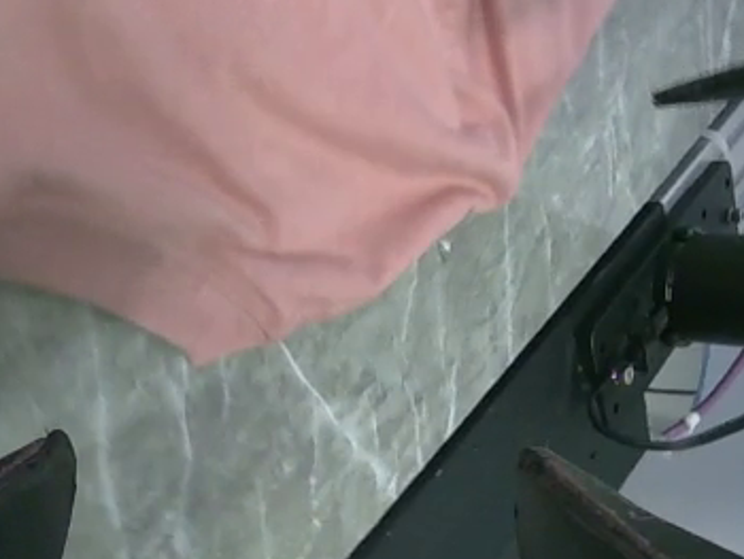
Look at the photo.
> how far left or right do the fingers have to go to be in line with the dusty-pink cotton t-shirt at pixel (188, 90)
1.3 in to the left.
